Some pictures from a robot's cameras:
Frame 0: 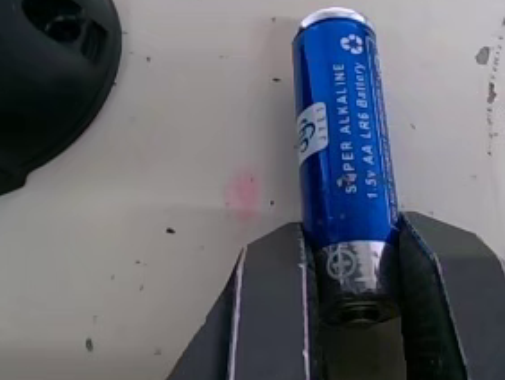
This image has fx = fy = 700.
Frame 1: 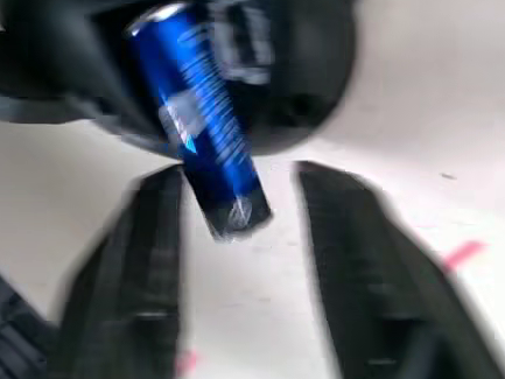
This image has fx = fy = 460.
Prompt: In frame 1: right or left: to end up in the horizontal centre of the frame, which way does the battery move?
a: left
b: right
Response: b

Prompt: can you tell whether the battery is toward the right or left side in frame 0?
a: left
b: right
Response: b

